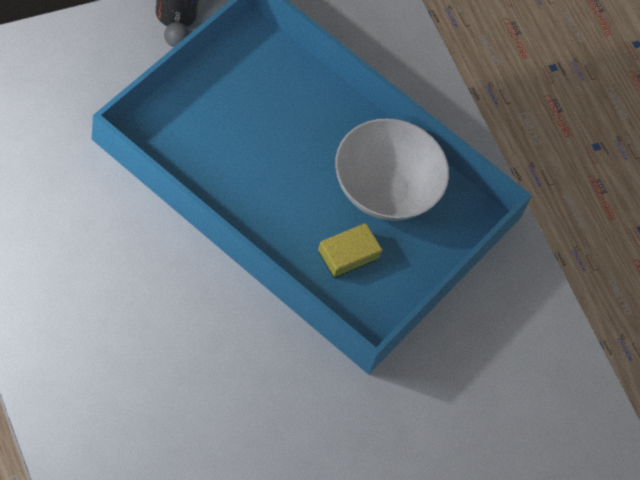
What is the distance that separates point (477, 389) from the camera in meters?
2.763

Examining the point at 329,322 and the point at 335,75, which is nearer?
the point at 329,322

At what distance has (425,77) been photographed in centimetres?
303.3

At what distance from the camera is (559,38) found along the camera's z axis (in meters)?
3.906

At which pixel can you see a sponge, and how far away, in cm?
(349,250), 280.7 cm

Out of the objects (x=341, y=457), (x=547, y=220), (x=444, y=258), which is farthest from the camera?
(x=547, y=220)

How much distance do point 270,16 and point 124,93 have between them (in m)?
0.333

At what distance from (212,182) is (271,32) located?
321 millimetres

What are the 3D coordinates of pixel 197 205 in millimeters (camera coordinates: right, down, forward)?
(-193, -54, 2769)

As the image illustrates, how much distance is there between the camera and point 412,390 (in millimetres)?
2746

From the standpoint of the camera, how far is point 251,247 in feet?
8.989

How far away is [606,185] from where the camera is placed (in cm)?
373.7

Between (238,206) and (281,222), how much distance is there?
75 millimetres

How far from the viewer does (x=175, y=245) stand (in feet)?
9.211

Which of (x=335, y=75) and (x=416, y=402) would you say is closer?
(x=416, y=402)

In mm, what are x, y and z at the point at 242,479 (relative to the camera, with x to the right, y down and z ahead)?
(-116, 359, 2635)

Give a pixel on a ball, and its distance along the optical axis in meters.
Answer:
[175,33], 2.954 meters

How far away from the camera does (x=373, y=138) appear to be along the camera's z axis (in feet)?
9.562

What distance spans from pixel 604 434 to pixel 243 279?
0.618m
